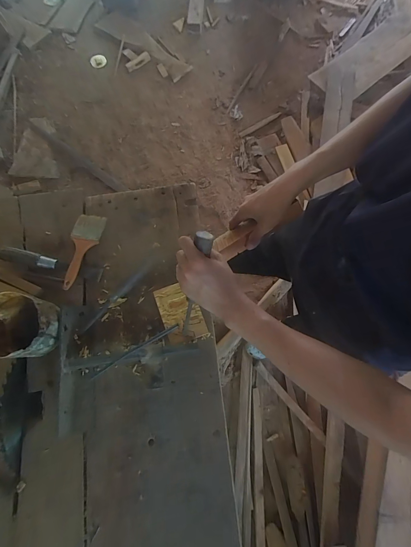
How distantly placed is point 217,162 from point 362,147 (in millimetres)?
1422

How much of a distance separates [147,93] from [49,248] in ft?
5.45

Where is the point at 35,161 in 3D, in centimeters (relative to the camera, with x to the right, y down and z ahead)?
(-101.3, -66.7, 168.0)

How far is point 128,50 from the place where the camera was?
1969 mm

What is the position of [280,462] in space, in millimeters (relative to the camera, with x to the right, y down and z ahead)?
(322, 817, 1219)

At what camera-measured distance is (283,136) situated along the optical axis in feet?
5.78

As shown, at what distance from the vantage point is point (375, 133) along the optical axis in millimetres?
410

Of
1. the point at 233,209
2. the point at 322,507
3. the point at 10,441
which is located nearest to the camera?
the point at 10,441

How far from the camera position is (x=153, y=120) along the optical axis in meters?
1.83

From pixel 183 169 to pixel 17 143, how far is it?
3.459 feet

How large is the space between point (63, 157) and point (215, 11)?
1.67 m

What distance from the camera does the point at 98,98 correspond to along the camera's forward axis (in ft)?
6.09

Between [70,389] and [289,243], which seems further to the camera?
[289,243]

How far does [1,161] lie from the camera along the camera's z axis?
167.5 centimetres

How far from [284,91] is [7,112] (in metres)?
1.82

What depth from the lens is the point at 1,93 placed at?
182.6 centimetres

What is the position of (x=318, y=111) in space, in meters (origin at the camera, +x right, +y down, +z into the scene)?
(0.723, -1.032, 1.800)

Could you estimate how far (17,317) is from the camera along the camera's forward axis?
0.56 meters

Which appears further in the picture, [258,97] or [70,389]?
[258,97]

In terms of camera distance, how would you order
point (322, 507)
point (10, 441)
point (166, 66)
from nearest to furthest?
point (10, 441) → point (322, 507) → point (166, 66)

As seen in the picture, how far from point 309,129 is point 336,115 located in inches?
6.57

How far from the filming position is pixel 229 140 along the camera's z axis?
1801mm

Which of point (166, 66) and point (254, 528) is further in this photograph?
point (166, 66)
